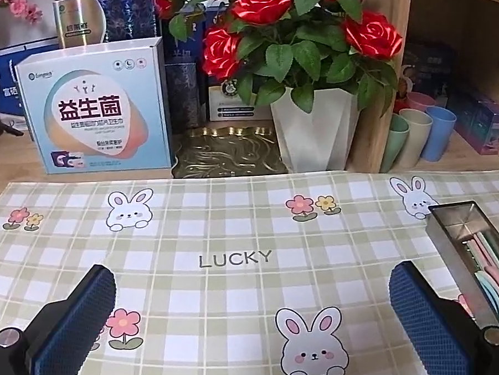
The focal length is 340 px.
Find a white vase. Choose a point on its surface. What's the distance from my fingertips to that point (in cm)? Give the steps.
Where the fingertips would meet: at (249, 256), depth ~ 13.1 cm
White vase: at (315, 142), depth ~ 54.4 cm
Ahead = object depth - fingertip depth = 54.4 - 13.1 = 41.3 cm
Right of the fingertips ~ 10.6 cm
Down from the fingertips ~ -7.5 cm
Distance = sqrt(ahead**2 + right**2 + down**2) = sqrt(41.3**2 + 10.6**2 + (-7.5)**2) = 43.3 cm
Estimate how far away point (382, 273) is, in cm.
39.7
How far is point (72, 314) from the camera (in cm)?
7.8
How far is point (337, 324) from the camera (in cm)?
34.0
